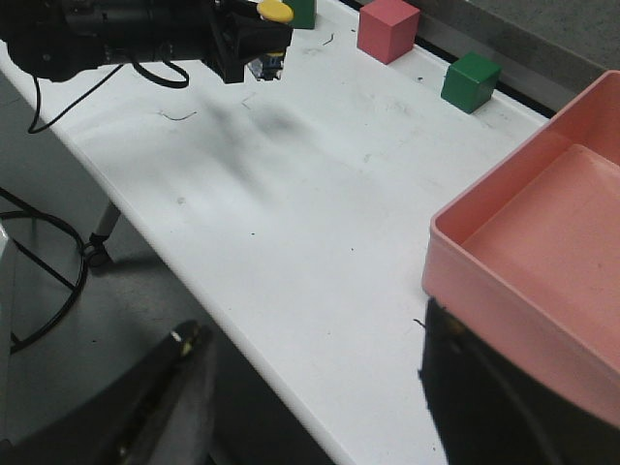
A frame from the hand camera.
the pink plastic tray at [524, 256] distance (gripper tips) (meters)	0.427
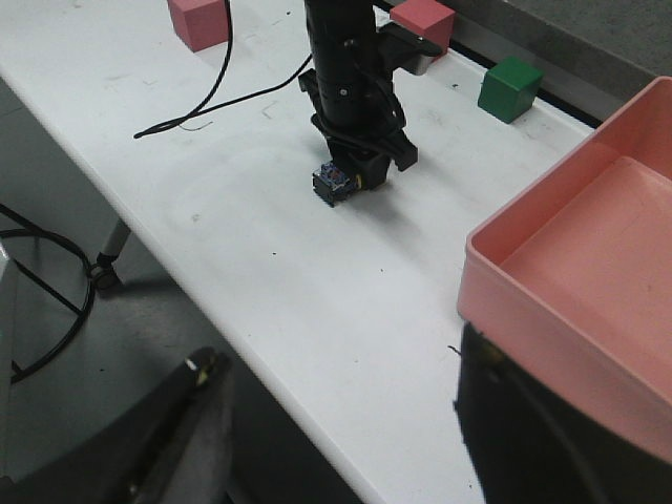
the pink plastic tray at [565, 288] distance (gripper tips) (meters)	0.419
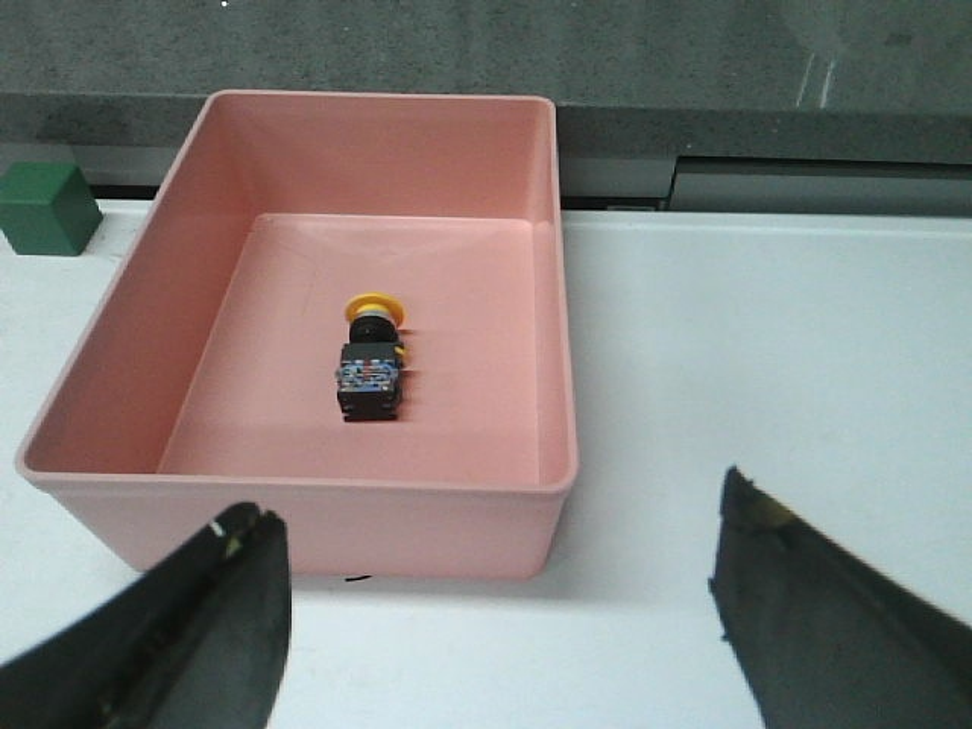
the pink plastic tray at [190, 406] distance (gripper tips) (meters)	0.387
